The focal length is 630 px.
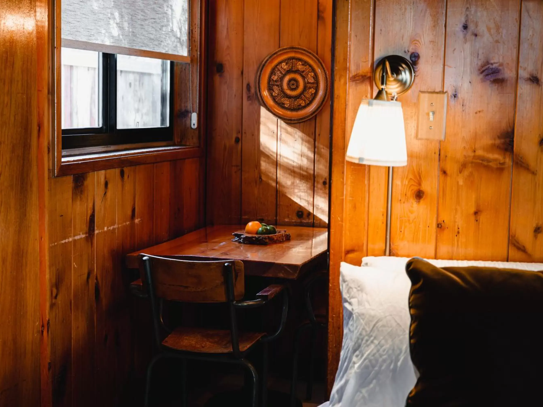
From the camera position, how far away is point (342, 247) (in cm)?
209

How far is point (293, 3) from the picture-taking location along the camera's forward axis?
11.2 ft

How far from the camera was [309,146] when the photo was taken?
11.4ft

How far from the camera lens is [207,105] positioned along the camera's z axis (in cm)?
357

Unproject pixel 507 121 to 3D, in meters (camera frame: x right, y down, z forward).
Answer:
(0.72, -0.25, 1.93)

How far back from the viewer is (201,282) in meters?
2.32

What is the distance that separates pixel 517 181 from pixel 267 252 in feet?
3.92

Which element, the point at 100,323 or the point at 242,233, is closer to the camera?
the point at 100,323

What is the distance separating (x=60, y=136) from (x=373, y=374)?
1413mm

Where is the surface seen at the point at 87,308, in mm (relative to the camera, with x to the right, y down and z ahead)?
(-746, 428, 2563)

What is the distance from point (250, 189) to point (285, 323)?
3.04 feet

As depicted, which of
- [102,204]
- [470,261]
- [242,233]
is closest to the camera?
[470,261]

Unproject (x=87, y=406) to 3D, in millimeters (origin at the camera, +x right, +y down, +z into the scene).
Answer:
(-755, 833, 2587)

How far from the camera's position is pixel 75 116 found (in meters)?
2.73

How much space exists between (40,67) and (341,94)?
3.41 ft

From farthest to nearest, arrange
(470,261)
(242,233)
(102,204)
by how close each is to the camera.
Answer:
1. (242,233)
2. (102,204)
3. (470,261)

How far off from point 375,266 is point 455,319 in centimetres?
46

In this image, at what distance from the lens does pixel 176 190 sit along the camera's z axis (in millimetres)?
3263

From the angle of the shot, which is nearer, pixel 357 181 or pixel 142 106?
pixel 357 181

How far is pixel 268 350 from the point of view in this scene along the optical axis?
286 cm

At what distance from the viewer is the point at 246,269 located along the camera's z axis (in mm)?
2604

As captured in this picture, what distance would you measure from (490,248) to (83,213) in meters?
1.52
